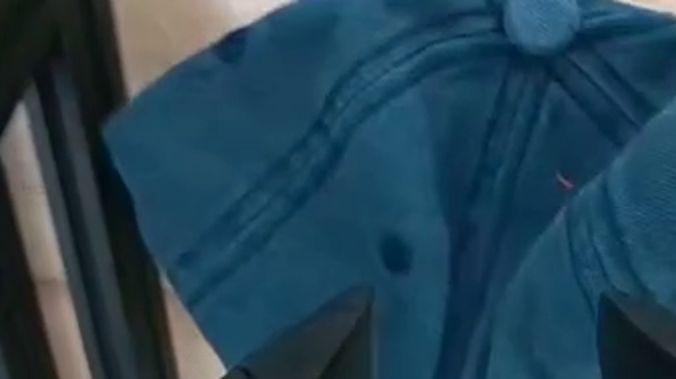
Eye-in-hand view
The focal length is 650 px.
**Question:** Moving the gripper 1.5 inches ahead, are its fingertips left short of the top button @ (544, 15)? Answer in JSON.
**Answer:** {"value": true}

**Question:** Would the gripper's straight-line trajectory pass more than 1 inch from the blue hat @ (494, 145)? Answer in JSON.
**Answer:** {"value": false}

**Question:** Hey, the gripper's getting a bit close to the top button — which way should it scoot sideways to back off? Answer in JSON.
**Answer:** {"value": "left"}

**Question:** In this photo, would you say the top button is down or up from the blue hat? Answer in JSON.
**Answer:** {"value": "up"}

